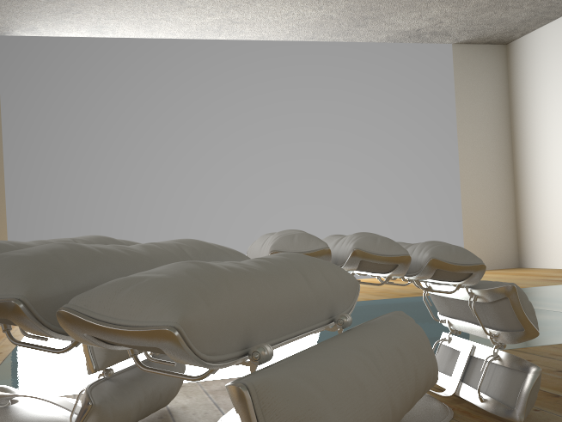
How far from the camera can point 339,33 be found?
7544 millimetres

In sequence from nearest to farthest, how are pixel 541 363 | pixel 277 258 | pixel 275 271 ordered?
1. pixel 275 271
2. pixel 277 258
3. pixel 541 363

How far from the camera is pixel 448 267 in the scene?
153 cm

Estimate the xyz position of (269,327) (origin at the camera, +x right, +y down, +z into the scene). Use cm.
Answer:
(-1, 13, 82)

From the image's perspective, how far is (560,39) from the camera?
24.1ft

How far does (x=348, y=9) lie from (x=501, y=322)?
5555 mm

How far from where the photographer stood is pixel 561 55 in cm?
735

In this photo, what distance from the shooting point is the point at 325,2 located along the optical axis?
6.56 m

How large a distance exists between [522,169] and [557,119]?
0.81 metres

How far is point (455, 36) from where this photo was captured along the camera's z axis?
310 inches

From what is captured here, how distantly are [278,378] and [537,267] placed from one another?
7747 millimetres

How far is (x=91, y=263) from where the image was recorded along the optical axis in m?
0.81

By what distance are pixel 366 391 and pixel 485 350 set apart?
1.09 metres

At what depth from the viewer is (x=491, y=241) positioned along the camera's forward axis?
8157 mm

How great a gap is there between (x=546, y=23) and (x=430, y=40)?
46.0 inches

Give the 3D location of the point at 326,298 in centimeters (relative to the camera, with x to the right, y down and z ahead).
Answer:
(6, 12, 100)

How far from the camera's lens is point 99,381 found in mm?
1600

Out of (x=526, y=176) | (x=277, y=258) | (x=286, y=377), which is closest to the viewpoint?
(x=286, y=377)

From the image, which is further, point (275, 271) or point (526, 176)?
point (526, 176)

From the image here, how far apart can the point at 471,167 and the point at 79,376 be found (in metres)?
6.27

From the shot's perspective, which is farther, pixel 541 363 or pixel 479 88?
pixel 479 88

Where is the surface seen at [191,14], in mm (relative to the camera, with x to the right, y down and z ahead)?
(-779, -1711, 6719)
